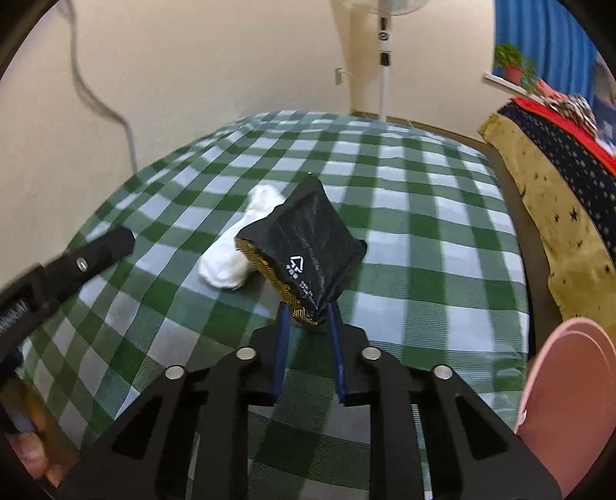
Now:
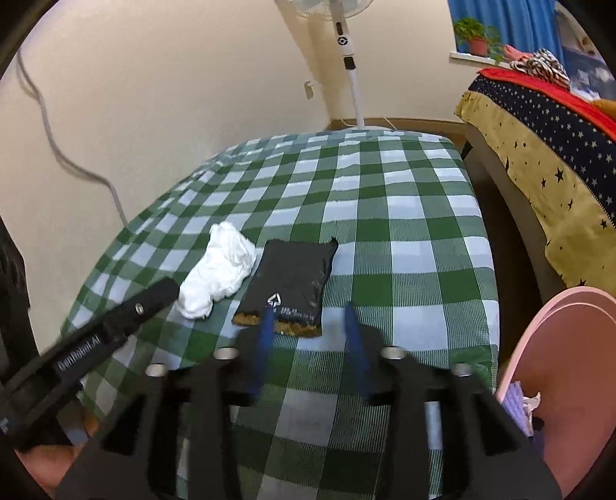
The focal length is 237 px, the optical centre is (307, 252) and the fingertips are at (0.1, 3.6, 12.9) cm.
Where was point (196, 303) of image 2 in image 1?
[227, 270]
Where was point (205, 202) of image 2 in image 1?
[232, 162]
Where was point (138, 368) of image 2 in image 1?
[138, 341]
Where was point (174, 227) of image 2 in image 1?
[194, 183]
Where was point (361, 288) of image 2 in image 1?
[416, 282]
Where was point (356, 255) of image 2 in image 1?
[409, 248]
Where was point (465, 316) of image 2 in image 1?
[503, 324]
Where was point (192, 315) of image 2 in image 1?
[220, 283]
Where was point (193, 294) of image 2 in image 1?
[225, 259]
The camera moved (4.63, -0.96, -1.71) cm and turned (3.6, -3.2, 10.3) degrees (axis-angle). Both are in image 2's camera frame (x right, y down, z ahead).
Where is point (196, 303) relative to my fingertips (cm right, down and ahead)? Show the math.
Match in image 1: (227, 270)
Lens distortion: too large to triangulate
Estimated depth ≈ 16.2 cm
Right of the camera ≈ -8.4 cm
Down from the camera ≈ 3.8 cm
From the fingertips = (right, down, depth) − fingertips = (-8.4, 3.8, 16.2) − (0.1, 3.6, 12.9) = (-8.5, 0.2, 3.3) cm
Between the fingers? no
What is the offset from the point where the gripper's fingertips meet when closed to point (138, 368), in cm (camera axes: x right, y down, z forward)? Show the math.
Match in image 1: (138, 341)
Lens distortion: too large to triangulate
Estimated depth ≈ 14.7 cm
Right of the camera ≈ -14.7 cm
Down from the camera ≈ 10.0 cm
From the fingertips = (right, down, depth) − fingertips = (-14.7, 10.0, 14.7) − (0.1, 3.6, 12.9) = (-14.8, 6.4, 1.8) cm
Between the fingers? no
